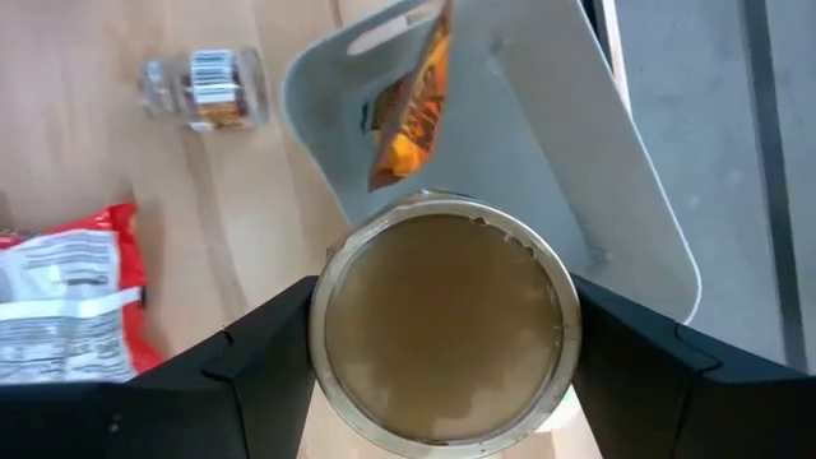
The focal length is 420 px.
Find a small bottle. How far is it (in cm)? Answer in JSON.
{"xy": [202, 87], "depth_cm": 20.1}
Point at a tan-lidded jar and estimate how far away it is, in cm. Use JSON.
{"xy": [446, 319], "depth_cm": 8.9}
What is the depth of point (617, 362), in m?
0.08
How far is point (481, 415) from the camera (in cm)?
9.0
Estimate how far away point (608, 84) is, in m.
0.19
